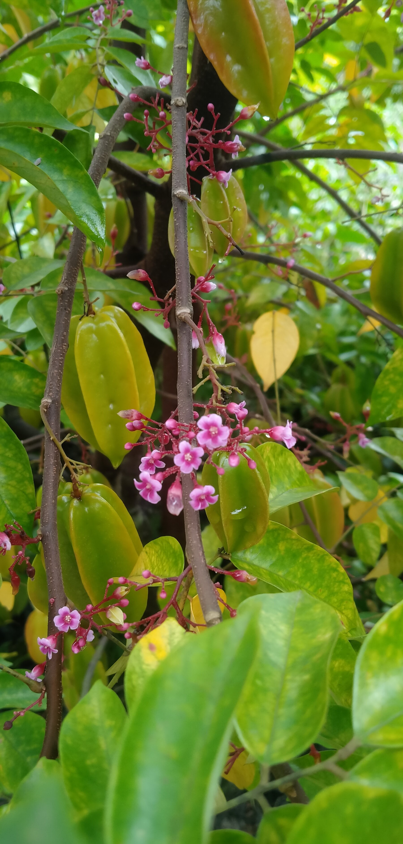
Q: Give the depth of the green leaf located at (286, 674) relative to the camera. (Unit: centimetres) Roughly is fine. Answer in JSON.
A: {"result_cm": 24}
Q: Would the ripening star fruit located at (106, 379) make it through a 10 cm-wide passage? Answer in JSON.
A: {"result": true}
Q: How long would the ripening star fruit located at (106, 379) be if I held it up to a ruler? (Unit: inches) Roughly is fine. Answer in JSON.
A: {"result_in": 4}
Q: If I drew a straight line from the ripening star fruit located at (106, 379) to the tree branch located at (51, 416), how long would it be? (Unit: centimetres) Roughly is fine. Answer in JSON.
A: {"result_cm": 6}
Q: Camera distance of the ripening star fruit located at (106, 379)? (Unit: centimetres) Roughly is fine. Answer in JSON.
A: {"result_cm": 40}
